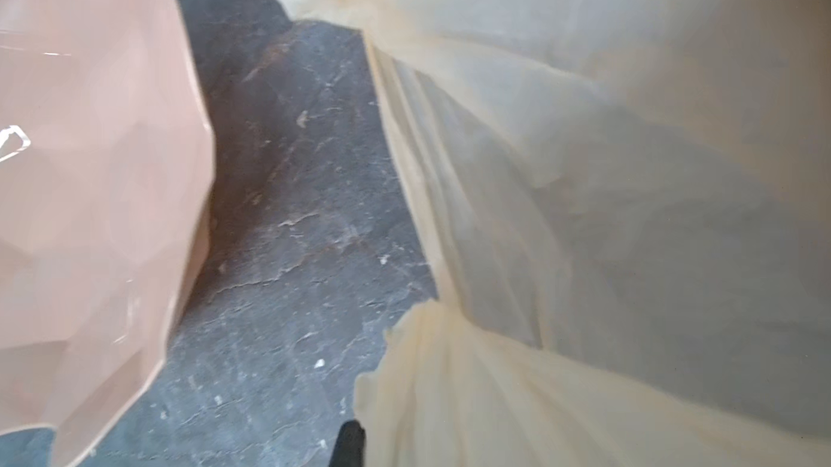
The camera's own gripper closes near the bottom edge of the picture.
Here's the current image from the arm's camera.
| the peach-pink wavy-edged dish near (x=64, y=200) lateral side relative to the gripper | left |
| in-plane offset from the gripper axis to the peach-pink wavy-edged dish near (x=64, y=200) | 20 cm to the left; 2 cm down |
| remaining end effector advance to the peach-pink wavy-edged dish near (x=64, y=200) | 19 cm |
